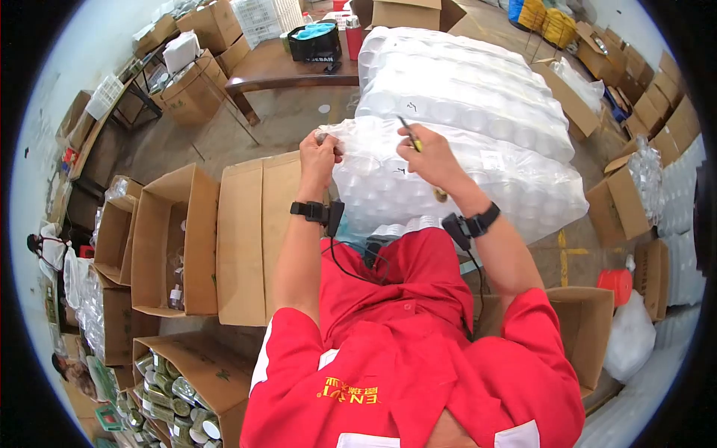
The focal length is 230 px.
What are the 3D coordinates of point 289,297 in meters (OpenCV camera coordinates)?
(-0.121, 0.131, 0.357)

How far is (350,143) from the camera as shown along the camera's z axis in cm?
46.9

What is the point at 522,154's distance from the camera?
454 mm

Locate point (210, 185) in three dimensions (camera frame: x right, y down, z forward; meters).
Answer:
(-0.658, -0.147, 0.843)

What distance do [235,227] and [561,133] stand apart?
48.00 inches

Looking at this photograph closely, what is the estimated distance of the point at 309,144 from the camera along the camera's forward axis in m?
0.42

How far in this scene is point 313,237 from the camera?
0.40 meters

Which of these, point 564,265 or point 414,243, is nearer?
point 414,243

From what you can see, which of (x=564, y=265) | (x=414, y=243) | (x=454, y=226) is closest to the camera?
(x=454, y=226)

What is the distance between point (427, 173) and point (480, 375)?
305 millimetres

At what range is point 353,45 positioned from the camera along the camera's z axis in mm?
901

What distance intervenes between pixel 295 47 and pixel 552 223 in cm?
136.0

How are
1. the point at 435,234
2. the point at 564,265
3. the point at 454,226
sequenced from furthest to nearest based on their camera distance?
1. the point at 564,265
2. the point at 435,234
3. the point at 454,226

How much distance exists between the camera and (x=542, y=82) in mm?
538

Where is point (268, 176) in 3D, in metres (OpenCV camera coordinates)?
(-0.389, -0.181, 0.902)

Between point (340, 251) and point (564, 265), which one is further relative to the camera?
point (564, 265)

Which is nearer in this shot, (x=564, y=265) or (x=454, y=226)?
(x=454, y=226)

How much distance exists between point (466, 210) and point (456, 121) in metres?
0.35

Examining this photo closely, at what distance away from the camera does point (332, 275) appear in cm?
62.8

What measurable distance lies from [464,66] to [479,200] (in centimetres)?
56.4

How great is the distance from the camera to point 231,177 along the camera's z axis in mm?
887

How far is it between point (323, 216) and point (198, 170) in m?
0.71

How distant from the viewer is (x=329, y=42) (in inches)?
35.30
